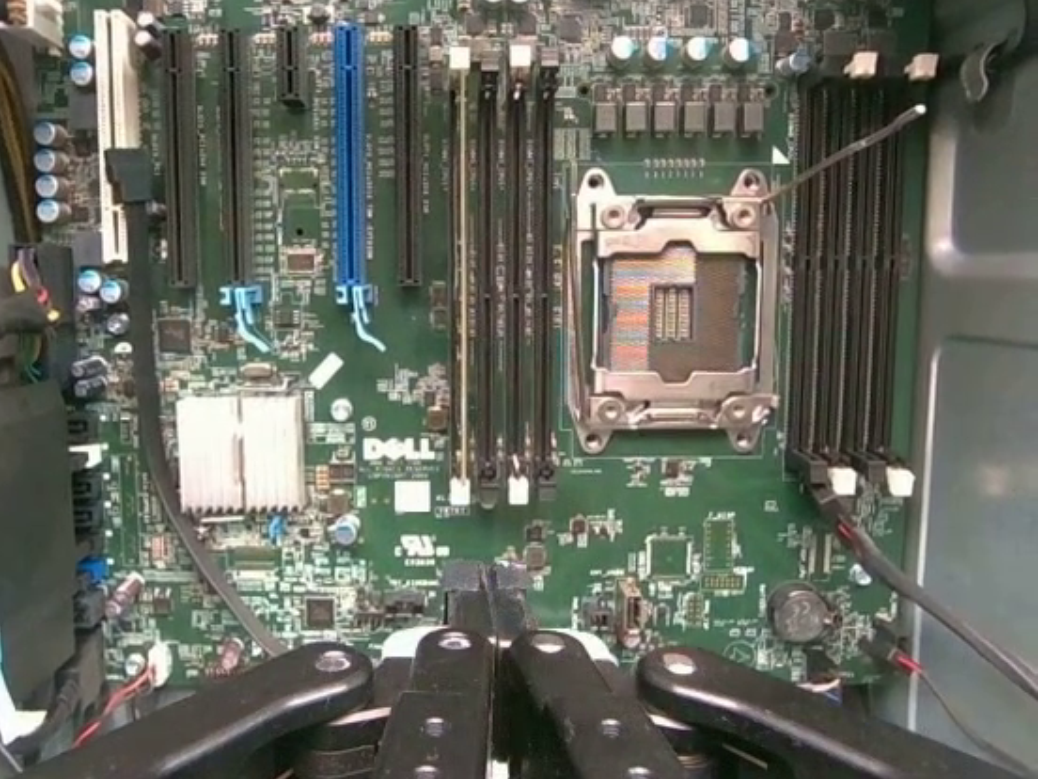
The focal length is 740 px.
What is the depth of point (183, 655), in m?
0.286
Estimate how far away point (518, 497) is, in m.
0.260
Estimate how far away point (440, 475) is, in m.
0.278
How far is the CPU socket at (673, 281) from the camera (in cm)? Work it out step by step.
Real size: about 8.4 cm
Edge pixels: (673, 196), (673, 429)
Apparent size = 429 - 196 = 233 px
Distance from the camera = focal length * real size / apparent size = 740 * 8.4 / 233 = 26.7 cm
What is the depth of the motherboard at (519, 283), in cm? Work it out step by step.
Real size: about 30.5 cm
Edge pixels: (80, 287), (917, 281)
Apparent size = sqrt((917 - 80)^2 + (287 - 281)^2) = 837 px
Distance from the camera = focal length * real size / apparent size = 740 * 30.5 / 837 = 27.0 cm
